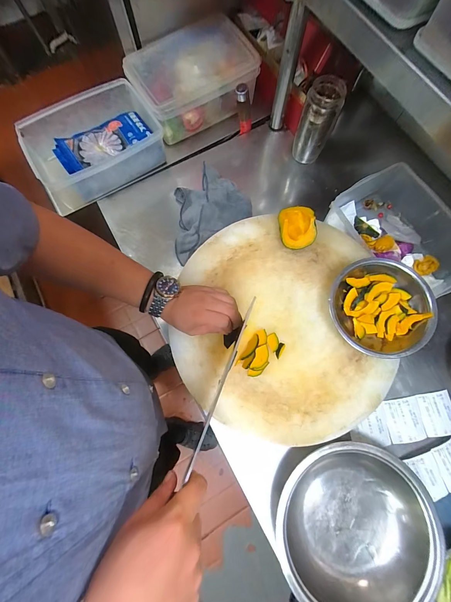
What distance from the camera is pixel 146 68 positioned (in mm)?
543

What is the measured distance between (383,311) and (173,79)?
613mm

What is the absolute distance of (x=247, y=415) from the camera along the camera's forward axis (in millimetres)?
428

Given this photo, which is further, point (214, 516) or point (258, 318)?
point (214, 516)

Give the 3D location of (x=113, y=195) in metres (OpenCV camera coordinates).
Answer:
(-0.271, -0.256, 0.625)

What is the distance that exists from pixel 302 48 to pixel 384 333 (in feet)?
1.832

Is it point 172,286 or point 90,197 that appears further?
point 90,197

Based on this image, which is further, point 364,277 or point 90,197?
point 90,197

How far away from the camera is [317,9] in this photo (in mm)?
414

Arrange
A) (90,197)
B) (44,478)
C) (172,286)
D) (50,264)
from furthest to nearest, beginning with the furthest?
(90,197)
(172,286)
(50,264)
(44,478)

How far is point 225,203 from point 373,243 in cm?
33.0

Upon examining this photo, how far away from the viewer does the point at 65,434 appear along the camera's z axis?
20.6 cm

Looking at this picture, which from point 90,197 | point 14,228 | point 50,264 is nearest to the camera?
point 14,228

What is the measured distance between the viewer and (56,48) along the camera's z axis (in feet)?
4.327

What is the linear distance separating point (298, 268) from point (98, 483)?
42.6 cm

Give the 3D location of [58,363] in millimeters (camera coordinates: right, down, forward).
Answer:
(-148, 56, 229)

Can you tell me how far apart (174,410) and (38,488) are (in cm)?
110.4

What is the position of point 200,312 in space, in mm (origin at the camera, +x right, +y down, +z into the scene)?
(-38, 18, 398)

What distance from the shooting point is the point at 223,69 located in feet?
1.767

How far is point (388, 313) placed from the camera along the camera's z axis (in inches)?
17.53

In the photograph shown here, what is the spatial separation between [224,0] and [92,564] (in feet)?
2.866

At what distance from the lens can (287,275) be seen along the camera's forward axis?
0.489 metres

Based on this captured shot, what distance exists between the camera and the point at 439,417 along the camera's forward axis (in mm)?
500
